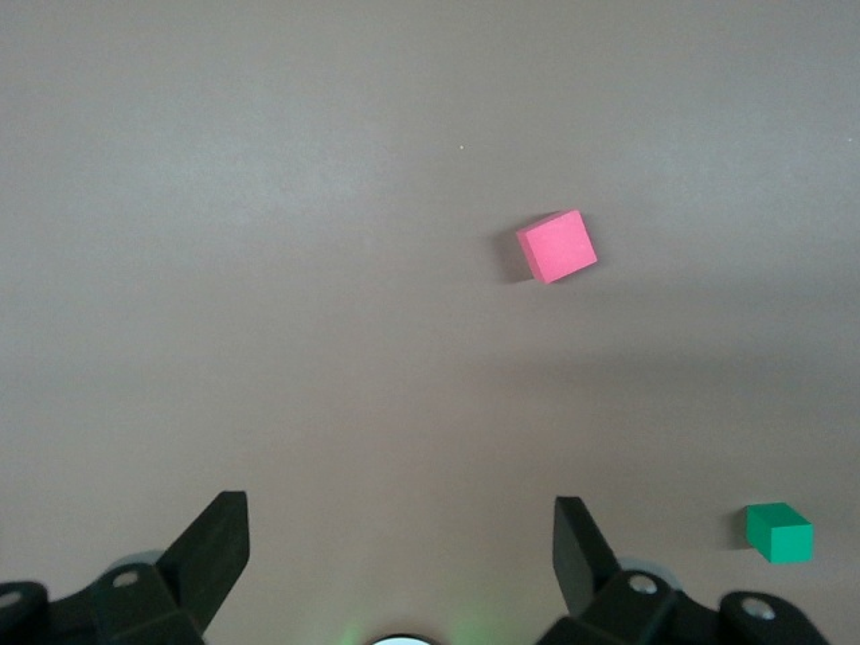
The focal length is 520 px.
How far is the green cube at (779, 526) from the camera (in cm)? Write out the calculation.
Actual size ≈ 7.3 cm
Endpoints: (779, 503), (779, 563)
Size in the image = 563 − 503 = 60 px
Depth = focal length × actual size ÷ size in the image = 520 × 7.3 ÷ 60 = 63.3 cm
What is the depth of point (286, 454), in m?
0.65
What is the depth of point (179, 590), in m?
0.11
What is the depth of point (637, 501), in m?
0.66
